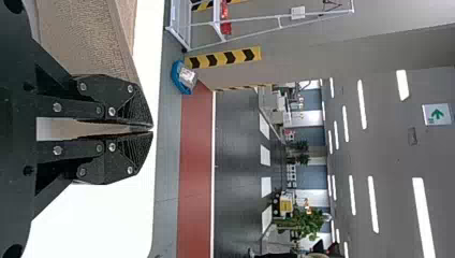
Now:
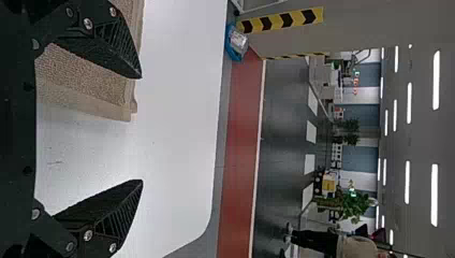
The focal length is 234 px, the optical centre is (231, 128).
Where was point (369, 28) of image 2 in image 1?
[300, 64]
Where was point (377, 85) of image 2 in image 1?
[319, 108]
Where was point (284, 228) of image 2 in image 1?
[246, 254]
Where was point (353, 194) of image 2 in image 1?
[308, 211]
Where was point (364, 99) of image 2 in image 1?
[310, 121]
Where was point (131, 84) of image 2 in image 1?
hidden
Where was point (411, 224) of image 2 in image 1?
[359, 233]
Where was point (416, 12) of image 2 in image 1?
[332, 53]
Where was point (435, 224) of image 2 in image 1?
[376, 231]
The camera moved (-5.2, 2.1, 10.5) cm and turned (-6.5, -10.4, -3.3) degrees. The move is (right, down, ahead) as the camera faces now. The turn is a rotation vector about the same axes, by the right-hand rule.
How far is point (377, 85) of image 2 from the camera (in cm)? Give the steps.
Same point in image 1: (319, 108)
Lens distortion: small
Corrected for the turn = (319, 108) rotated by (6.5, 10.4, 3.3) degrees = (376, 85)
Disparity in x = 376 - 377 = -1 px, too small to triangulate
Depth by eye ≈ 1163.9 cm
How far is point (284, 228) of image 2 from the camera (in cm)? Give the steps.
Same point in image 1: (246, 254)
Lens distortion: small
Corrected for the turn = (246, 254) rotated by (6.5, 10.4, 3.3) degrees = (281, 226)
Disparity in x = 281 - 284 = -3 px, too small to triangulate
Depth by eye ≈ 451.6 cm
